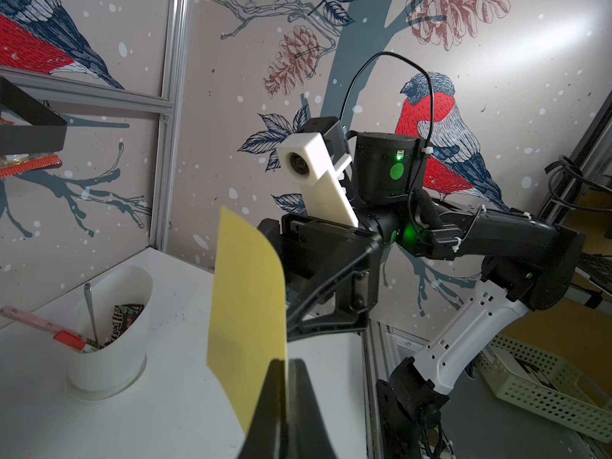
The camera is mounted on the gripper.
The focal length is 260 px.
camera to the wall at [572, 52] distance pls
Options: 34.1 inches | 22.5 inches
22.5 inches
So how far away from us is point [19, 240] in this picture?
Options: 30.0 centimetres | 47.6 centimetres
47.6 centimetres
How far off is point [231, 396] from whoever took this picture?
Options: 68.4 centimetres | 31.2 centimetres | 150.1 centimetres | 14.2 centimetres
14.2 centimetres
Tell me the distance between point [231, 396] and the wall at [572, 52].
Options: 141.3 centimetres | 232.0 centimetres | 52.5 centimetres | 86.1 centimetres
86.1 centimetres
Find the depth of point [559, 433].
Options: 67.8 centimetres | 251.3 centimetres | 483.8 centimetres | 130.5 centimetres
67.8 centimetres
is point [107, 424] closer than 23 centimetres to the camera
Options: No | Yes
No
